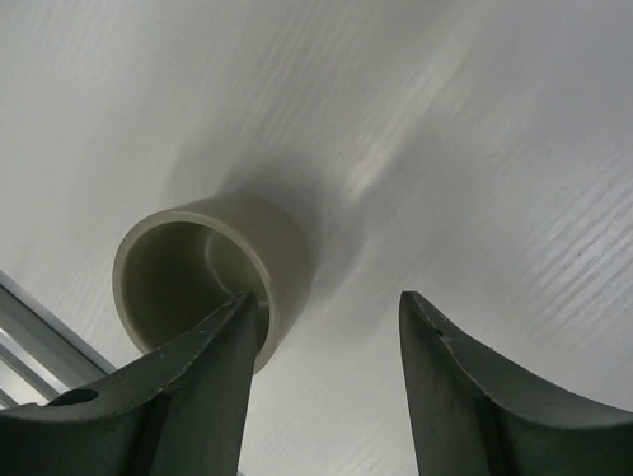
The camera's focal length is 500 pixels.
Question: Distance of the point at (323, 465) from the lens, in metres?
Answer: approx. 0.244 metres

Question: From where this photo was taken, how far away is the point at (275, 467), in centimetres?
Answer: approx. 25.5 centimetres

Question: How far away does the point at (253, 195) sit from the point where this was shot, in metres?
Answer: approx. 0.214 metres

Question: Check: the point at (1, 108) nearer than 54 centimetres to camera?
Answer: yes

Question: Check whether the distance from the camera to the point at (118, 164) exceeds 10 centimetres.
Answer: yes

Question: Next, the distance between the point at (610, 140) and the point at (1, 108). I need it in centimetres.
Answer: approx. 26.9 centimetres

